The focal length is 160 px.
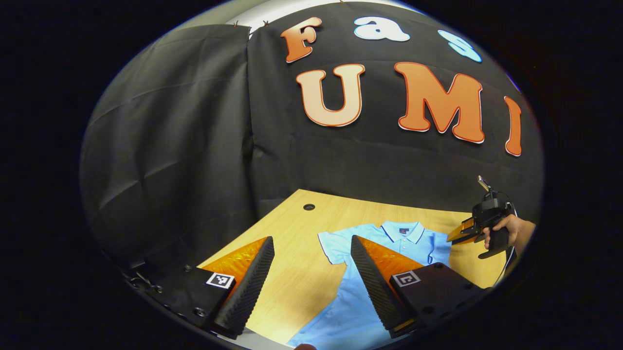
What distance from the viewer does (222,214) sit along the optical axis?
0.661 m

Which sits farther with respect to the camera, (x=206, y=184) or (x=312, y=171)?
(x=312, y=171)

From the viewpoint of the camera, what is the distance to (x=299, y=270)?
0.371m

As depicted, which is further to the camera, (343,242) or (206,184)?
(206,184)

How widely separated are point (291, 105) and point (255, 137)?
265mm

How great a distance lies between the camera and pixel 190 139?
468 mm

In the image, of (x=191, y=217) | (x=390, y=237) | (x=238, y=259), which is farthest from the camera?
(x=191, y=217)

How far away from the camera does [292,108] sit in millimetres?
657

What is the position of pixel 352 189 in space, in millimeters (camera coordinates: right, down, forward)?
(196, 64, 724)

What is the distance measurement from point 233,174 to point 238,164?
6.2 cm

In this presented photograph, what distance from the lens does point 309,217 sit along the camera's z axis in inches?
25.03

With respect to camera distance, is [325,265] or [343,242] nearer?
[325,265]

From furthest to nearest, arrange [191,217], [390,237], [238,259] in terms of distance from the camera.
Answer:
[191,217], [390,237], [238,259]

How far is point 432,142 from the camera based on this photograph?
438 millimetres

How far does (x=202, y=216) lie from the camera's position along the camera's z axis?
0.577 meters

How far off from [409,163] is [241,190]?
782 mm

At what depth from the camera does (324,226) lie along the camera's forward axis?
568mm

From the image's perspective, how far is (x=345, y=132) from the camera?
1.988ft

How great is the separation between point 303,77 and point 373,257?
0.739m

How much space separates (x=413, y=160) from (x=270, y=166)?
26.99 inches

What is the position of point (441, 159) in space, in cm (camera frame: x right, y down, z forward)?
(49.9, -8.3, 44.0)

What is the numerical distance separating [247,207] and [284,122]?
0.536 m

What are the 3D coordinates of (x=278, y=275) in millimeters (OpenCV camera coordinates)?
(-92, 311, 352)
